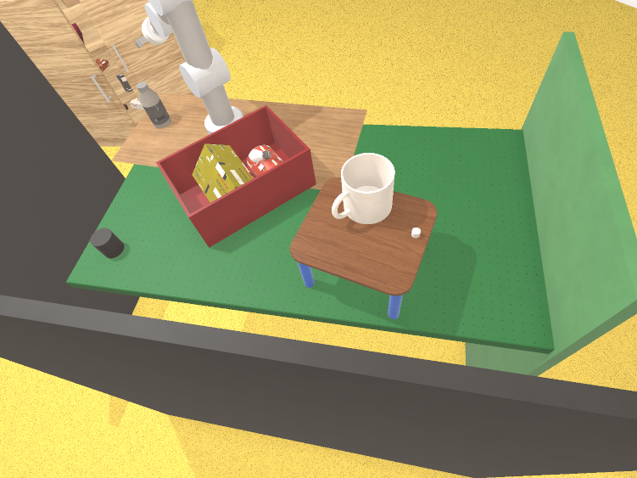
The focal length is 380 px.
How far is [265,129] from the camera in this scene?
3.236 feet

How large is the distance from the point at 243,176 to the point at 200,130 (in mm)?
353

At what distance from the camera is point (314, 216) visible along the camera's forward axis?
72.5 cm

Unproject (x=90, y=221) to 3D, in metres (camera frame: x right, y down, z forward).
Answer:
(-0.809, -0.063, 1.339)

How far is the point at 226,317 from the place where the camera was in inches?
61.42

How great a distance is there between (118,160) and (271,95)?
142.0 centimetres

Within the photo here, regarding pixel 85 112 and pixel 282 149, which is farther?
pixel 85 112

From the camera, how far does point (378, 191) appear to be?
627mm

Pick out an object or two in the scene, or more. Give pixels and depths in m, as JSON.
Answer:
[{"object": "cylinder", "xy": [107, 243], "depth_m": 0.851}, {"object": "bulb", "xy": [259, 155], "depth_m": 0.883}, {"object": "box", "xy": [220, 171], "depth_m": 0.836}, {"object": "bottle", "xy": [153, 106], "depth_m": 1.063}]

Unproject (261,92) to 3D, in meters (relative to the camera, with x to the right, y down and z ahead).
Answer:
(-0.350, -0.897, 2.329)

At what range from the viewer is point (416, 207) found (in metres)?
0.711

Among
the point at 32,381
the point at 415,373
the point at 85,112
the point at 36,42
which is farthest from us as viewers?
the point at 85,112

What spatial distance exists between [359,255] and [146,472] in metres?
1.178

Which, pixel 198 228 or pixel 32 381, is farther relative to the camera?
pixel 32 381

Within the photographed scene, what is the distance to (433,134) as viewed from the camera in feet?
3.252

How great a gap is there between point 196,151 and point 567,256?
2.629 feet

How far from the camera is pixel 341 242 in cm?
68.9

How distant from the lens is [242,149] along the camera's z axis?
3.240 feet
